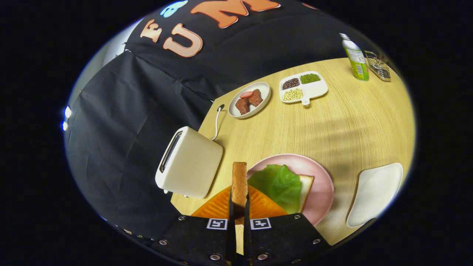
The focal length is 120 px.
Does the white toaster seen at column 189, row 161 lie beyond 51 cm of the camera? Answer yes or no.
no
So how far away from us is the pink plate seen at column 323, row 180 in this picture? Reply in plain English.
Depth: 15.8 cm.
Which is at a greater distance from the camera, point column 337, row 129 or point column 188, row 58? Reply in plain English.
It's point column 188, row 58.
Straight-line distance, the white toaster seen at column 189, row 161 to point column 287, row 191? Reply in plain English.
roughly 25.1 cm
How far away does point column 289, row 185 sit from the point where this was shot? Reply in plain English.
Somewhere near 18.5 cm.
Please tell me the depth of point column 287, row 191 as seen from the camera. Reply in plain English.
It's roughly 18.1 cm from the lens.
